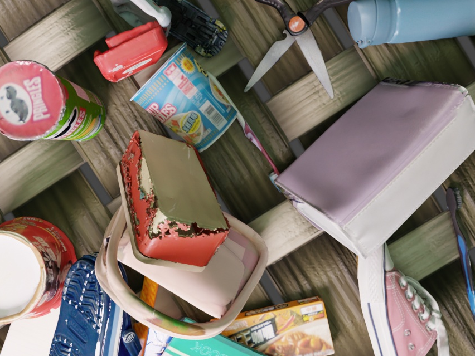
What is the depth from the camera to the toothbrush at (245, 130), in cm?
67.0
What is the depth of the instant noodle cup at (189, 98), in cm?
63.4
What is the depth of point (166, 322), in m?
0.528
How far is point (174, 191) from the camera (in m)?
0.521
